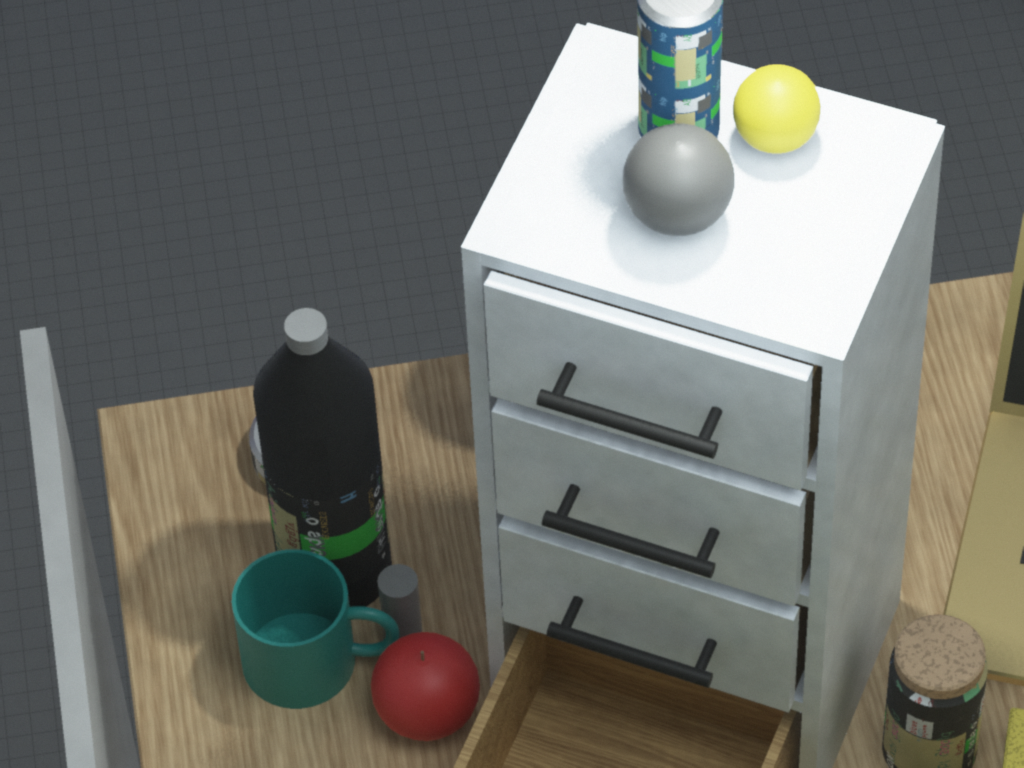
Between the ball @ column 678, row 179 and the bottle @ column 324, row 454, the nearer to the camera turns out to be the ball.
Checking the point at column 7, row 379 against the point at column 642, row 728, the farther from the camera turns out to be the point at column 7, row 379.
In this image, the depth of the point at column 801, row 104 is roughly 7.9 ft.
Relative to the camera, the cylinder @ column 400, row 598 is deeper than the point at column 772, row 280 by 1.5 ft.
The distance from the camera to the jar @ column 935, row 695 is 8.8 ft.
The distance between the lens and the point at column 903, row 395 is 8.6 ft.
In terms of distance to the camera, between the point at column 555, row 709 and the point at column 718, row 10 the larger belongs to the point at column 555, row 709.
